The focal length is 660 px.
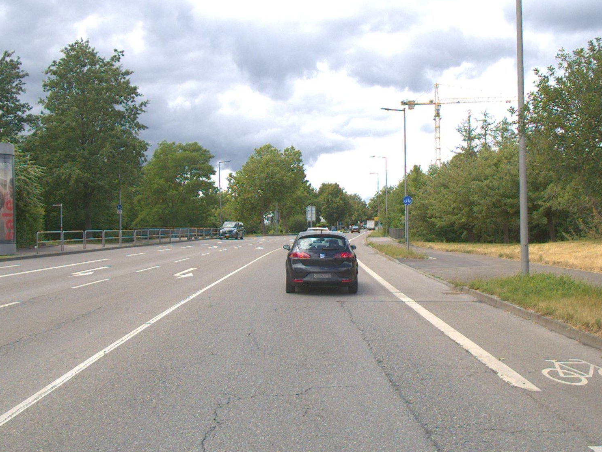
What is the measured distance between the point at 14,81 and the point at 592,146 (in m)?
53.5

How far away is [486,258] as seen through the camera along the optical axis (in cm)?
2906

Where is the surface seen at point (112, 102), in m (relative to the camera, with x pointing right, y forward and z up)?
(-14.34, 50.07, 8.93)

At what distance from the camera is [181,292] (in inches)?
625

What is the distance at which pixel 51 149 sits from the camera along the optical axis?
5291 cm

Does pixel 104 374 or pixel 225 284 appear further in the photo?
pixel 225 284

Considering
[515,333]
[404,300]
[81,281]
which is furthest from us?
[81,281]

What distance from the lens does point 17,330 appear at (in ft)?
32.3

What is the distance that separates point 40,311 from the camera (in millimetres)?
12207

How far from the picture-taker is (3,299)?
1388 cm

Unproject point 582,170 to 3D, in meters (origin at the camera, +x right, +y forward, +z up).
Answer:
(3.56, 8.24, 0.67)

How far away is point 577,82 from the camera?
8.78 m

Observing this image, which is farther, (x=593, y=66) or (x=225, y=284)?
(x=225, y=284)

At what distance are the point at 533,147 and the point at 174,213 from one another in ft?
229

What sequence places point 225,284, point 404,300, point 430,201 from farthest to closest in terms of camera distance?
point 430,201 > point 225,284 > point 404,300

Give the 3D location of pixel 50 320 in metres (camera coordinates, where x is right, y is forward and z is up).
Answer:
(-4.12, 10.87, -1.48)

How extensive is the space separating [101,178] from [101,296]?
3549 centimetres

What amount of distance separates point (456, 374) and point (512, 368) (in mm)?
675

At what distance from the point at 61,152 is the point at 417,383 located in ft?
173

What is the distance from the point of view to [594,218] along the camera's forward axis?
30.3 feet

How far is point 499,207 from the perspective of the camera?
37.9m

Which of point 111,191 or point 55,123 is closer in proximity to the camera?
point 111,191

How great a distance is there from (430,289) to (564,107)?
887 cm
